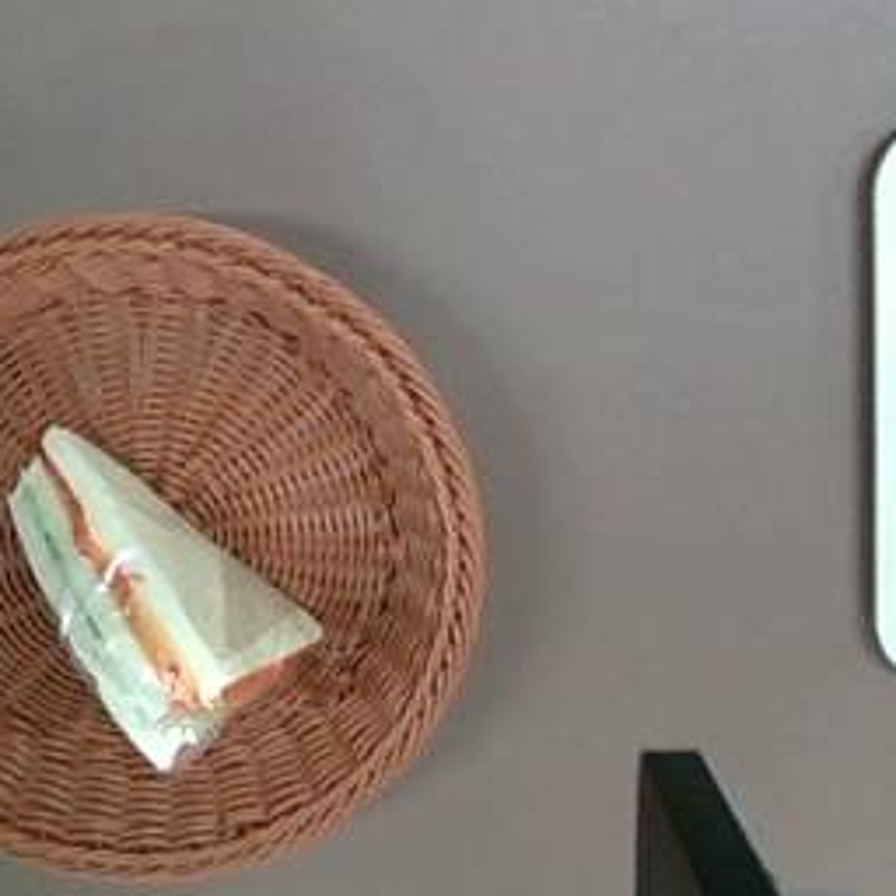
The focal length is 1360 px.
Which way should the sandwich at pixel x=152, y=603 be pushed to move it toward the nearest side edge of the photo, left or right?
left
Is less or more of the sandwich at pixel x=152, y=603 found on the photo's left half than on its right half?
more
